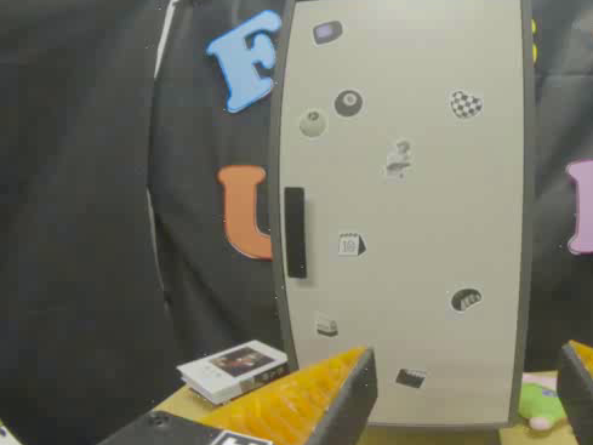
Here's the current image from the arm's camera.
depth difference (pixel column 275, row 12 farther than pixel column 556, row 147): 26.1 centimetres
lens-to-pixel column 543, row 40 distance: 84.9 centimetres
est. distance pixel column 543, row 40 to the cabinet door seen at column 404, row 207: 82.1 centimetres
less depth (pixel column 246, row 52 vs pixel column 309, row 51): Pixel column 309, row 51
